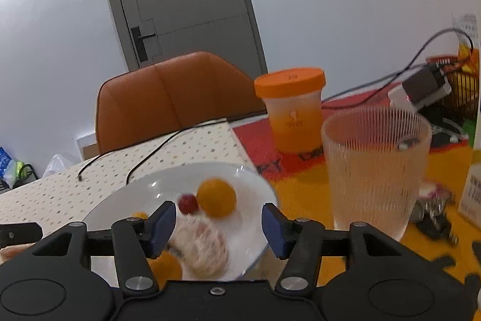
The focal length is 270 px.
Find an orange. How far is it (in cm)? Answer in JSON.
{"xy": [216, 197], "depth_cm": 25.5}
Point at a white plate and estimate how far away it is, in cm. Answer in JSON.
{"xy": [144, 195], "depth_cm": 31.1}
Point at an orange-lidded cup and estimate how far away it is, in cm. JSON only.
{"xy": [291, 95], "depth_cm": 32.8}
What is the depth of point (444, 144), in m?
0.270
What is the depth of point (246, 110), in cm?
75.6
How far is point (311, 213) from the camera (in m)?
0.254
